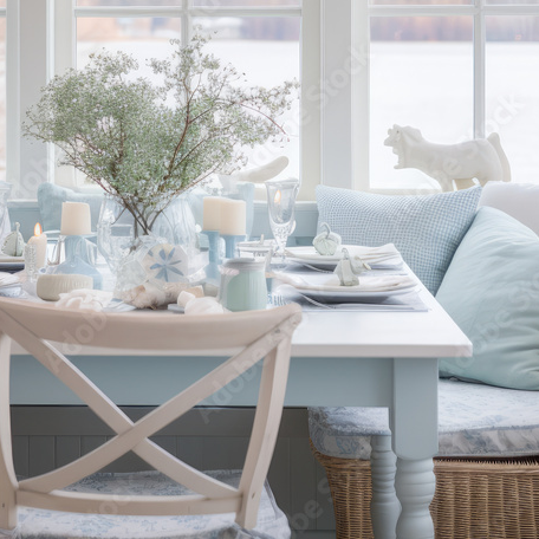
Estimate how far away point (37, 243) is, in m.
1.952
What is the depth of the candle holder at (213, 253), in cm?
202.0
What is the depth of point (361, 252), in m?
2.178
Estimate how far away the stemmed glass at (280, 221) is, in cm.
199.9
